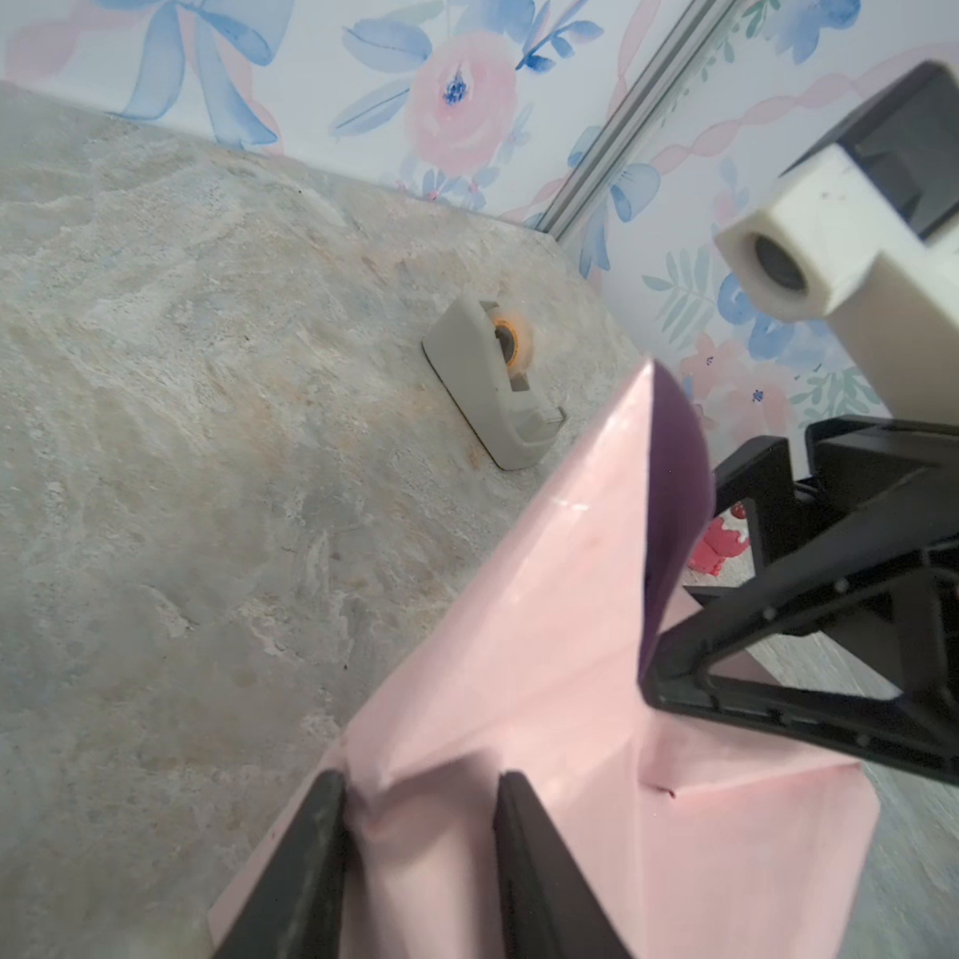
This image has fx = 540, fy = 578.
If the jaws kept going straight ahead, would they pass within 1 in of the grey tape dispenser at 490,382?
No.
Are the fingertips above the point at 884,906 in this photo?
Yes.
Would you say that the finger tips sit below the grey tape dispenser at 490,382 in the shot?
Yes.
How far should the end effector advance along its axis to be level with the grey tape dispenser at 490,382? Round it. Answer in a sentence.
The forward distance from the fingertips along the tool axis to the grey tape dispenser at 490,382 is 29 cm.
